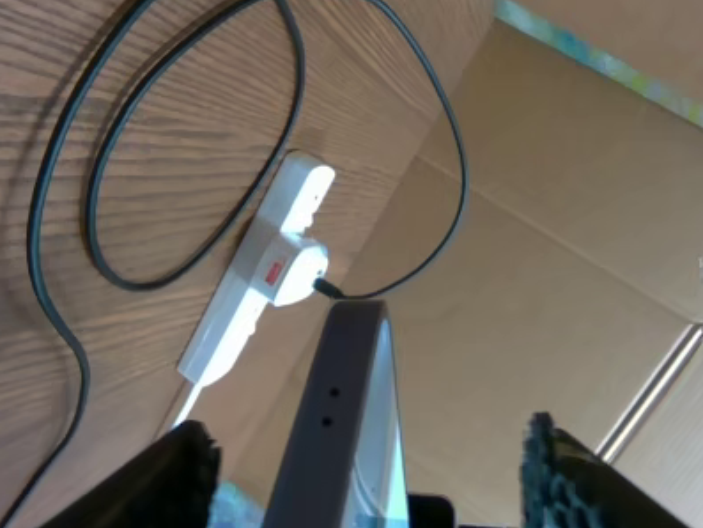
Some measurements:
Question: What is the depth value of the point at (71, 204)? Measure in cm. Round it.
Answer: 26

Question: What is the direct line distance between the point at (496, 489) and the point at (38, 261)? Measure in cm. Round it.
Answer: 73

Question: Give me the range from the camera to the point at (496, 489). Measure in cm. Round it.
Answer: 80

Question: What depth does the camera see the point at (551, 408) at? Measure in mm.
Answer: 768

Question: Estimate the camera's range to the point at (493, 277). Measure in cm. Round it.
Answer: 77

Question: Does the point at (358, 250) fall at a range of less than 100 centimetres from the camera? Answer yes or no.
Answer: yes

